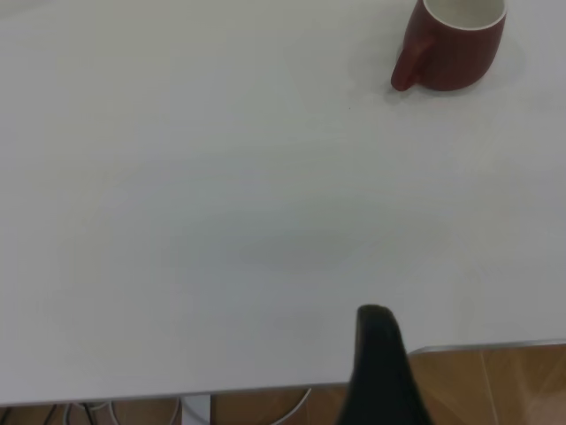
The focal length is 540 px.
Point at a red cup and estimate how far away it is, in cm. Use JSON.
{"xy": [453, 35], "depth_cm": 48.8}
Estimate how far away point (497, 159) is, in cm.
54.4
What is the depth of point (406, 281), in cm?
49.3
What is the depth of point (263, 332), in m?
0.476
